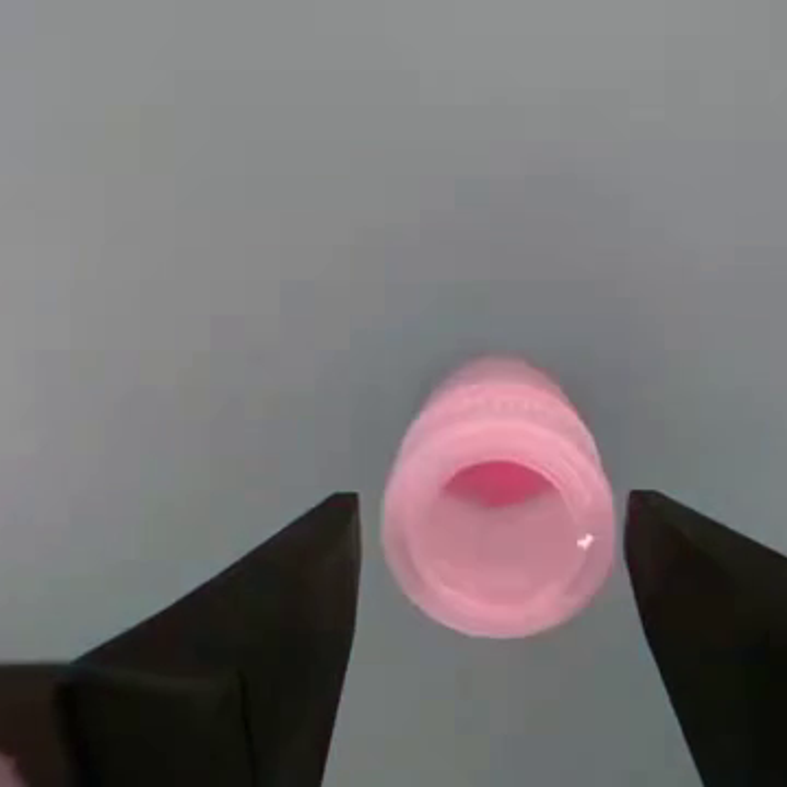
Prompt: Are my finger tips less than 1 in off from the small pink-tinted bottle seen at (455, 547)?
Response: Yes

